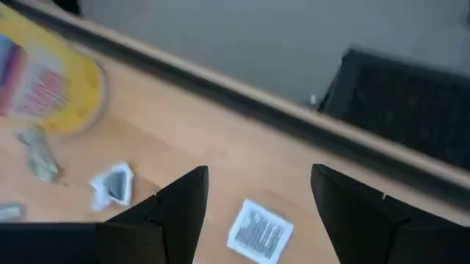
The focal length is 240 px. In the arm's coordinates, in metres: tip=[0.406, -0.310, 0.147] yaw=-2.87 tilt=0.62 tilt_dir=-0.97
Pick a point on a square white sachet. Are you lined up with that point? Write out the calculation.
Square white sachet: at (258, 231)
Where the gripper would land if it went straight down: (277, 181)
Error right in the picture: about -0.020 m
Error up in the picture: about -0.048 m
Picture right, in the arm's axes = (cos(yaw), sin(yaw)) = (cos(-2.87), sin(-2.87)) = (-0.963, -0.268)
Picture up, in the arm's axes = (-sin(yaw), cos(yaw)) = (0.268, -0.963)
Move = error right * picture right + error up * picture up = -0.020 * (-0.963, -0.268) + (-0.048) * (0.268, -0.963) = (0.006, 0.052) m
Target = tip + move = (0.406, -0.310) + (0.006, 0.052) = (0.412, -0.258) m
Length of the move = sqrt(0.006^2 + 0.052^2) = 0.052 m
Lined up (within 0.02 m)? 0.052 >= 0.02, so no
